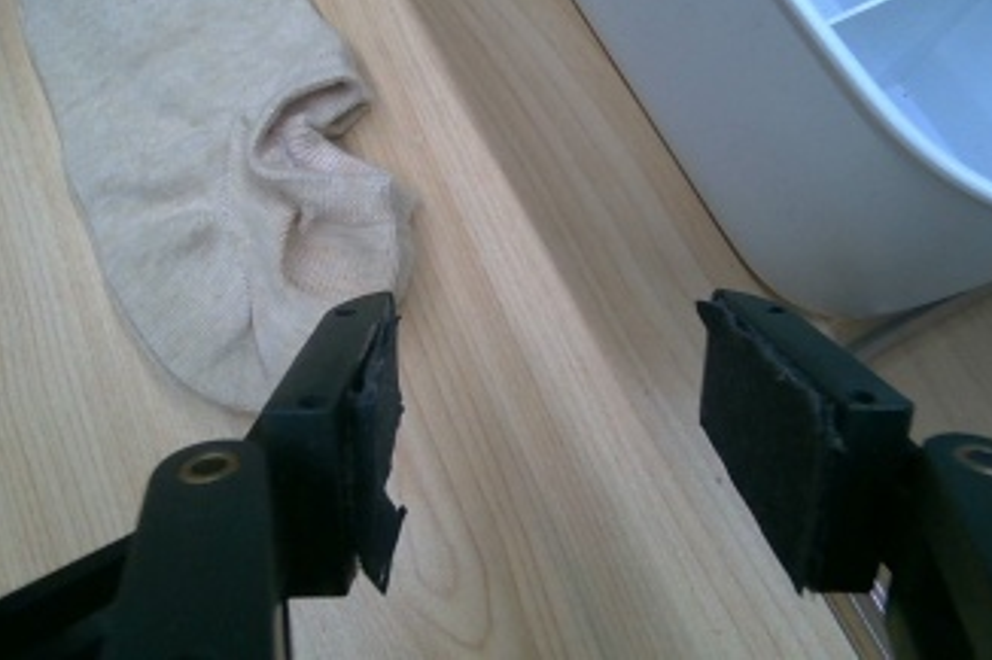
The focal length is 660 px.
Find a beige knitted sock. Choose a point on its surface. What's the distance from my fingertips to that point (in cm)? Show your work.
Where the fingertips would meet: pixel (547, 333), depth ≈ 11.2 cm
Beige knitted sock: pixel (248, 226), depth ≈ 18.2 cm
Ahead = object depth - fingertip depth = 18.2 - 11.2 = 7.0 cm
Right of the fingertips ≈ -7.7 cm
Down from the fingertips ≈ -2.5 cm
Distance = sqrt(ahead^2 + right^2 + down^2) = sqrt(7.0^2 + (-7.7)^2 + (-2.5)^2) = 10.7 cm
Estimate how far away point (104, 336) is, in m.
0.175
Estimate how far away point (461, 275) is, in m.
0.179
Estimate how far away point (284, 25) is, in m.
0.201
